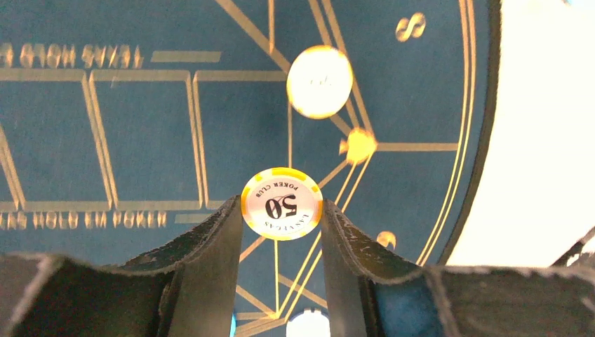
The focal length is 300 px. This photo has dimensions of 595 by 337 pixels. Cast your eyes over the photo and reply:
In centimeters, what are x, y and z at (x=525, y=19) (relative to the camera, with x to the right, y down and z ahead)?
(14.4, -9.5, 18.9)

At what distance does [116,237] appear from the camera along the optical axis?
0.221m

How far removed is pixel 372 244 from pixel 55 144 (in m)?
0.213

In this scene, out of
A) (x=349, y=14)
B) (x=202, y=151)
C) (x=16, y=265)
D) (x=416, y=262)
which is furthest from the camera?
(x=416, y=262)

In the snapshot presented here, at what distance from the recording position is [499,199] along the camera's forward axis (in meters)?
0.230

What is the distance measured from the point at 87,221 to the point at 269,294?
5.76 inches

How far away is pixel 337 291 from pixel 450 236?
0.197 metres

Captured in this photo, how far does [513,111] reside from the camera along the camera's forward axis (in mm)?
208

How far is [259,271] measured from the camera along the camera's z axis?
0.776 ft

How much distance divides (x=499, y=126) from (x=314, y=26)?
0.145 metres

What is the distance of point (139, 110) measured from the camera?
0.192 meters

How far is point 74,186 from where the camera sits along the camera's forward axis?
206 mm

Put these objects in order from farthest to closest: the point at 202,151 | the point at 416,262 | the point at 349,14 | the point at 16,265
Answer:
the point at 416,262 > the point at 202,151 > the point at 349,14 > the point at 16,265

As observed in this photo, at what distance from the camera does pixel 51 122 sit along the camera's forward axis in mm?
191

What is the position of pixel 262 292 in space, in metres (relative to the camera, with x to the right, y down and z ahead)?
(-0.028, 0.098, 0.243)

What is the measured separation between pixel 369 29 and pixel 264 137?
93mm

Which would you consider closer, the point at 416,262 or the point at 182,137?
the point at 182,137

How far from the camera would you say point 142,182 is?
20.8 cm

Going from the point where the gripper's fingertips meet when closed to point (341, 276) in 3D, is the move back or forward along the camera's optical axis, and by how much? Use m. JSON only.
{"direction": "back", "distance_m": 0.083}

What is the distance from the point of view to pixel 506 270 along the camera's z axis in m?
0.033

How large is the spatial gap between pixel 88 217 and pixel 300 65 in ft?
0.598

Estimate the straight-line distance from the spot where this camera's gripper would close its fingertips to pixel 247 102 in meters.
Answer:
0.079

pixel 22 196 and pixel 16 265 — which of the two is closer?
pixel 16 265

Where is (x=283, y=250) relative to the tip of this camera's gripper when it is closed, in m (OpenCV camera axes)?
(-0.004, 0.044, 0.082)

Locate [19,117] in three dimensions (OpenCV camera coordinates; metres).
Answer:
(-0.175, -0.033, 0.189)

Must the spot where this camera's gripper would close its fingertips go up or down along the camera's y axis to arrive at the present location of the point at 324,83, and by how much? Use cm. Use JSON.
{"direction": "up", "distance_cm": 7.2}

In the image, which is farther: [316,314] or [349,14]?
[316,314]
